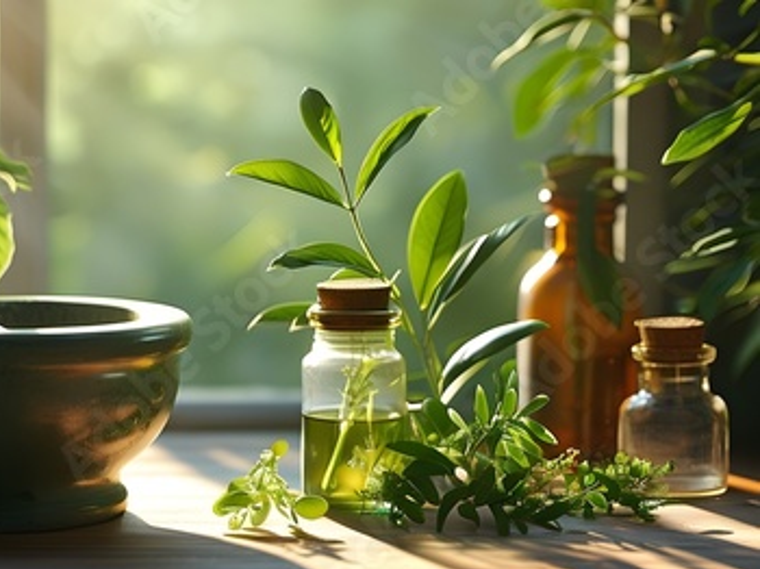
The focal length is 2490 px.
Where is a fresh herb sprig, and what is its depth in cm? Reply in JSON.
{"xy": [507, 470], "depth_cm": 105.9}
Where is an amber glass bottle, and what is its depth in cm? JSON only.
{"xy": [572, 315], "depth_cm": 116.5}
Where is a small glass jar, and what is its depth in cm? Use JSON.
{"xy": [350, 389], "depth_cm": 107.7}
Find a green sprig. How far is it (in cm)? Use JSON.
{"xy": [266, 496], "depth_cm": 105.0}
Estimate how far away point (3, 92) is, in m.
1.283
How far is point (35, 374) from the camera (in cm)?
100.9
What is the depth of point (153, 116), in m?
1.507
